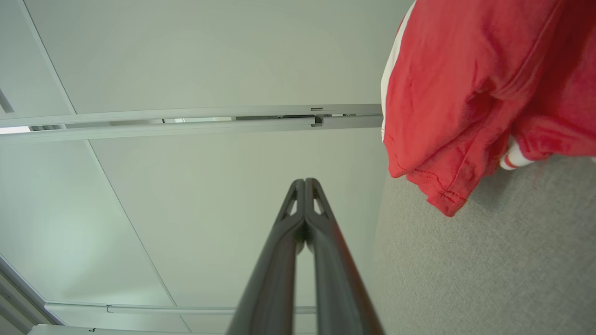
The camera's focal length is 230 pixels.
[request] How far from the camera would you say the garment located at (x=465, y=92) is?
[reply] Approximately 11.3 cm.
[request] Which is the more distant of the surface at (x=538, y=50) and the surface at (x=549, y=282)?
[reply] It's the surface at (x=549, y=282).
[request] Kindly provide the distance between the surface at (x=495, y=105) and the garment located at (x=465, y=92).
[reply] ~1.8 cm
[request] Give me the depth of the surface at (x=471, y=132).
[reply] About 12.9 cm from the camera.
